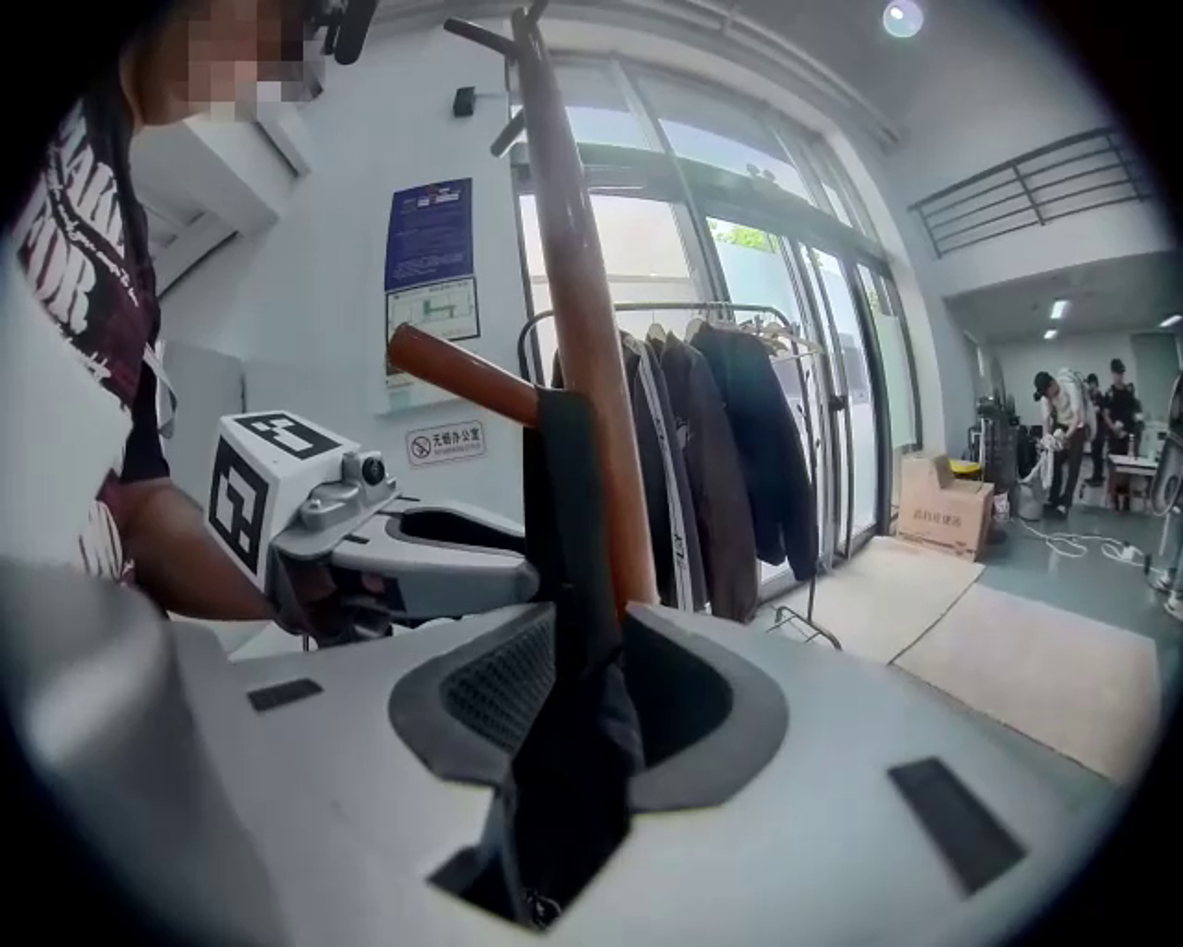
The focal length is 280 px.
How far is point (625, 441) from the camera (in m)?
0.132
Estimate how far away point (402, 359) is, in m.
0.085
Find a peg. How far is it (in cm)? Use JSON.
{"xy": [463, 376], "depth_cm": 9.8}
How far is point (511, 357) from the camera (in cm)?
77.3
